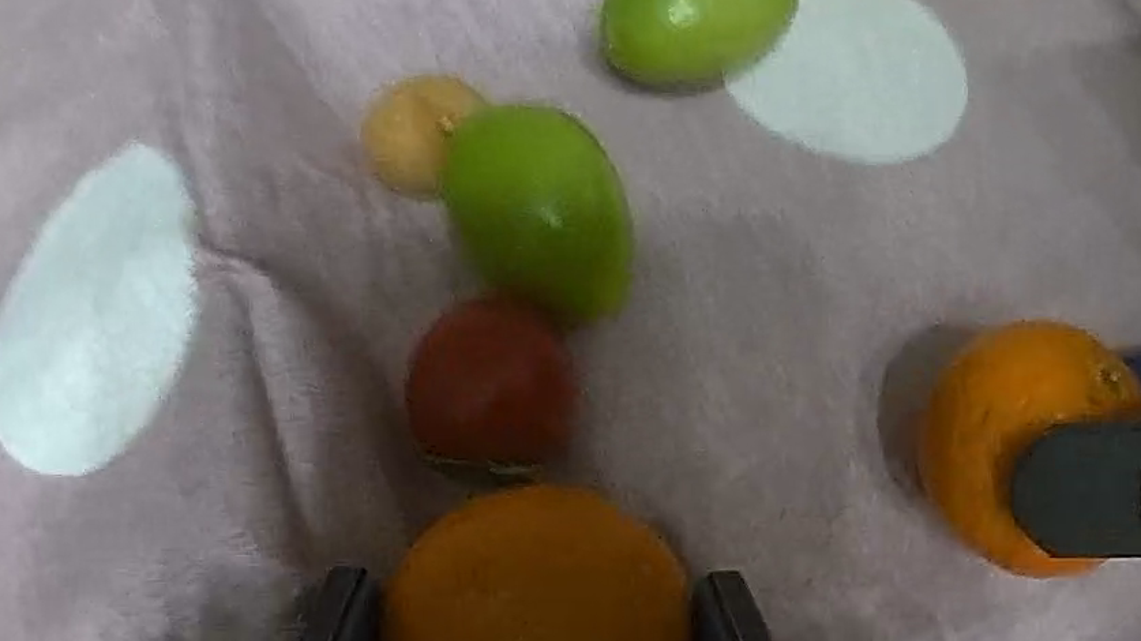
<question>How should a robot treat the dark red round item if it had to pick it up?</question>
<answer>Grip it gently, without squeezing hard.</answer>
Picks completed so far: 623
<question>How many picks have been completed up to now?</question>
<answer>So far, 623 picks have been completed.</answer>
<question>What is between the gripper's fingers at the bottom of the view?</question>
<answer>A rounded orange fruit.</answer>
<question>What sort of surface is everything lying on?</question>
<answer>It's a soft, wrinkled pinkish-grey fabric with large pale oval patches.</answer>
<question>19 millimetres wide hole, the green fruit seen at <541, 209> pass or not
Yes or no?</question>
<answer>no</answer>
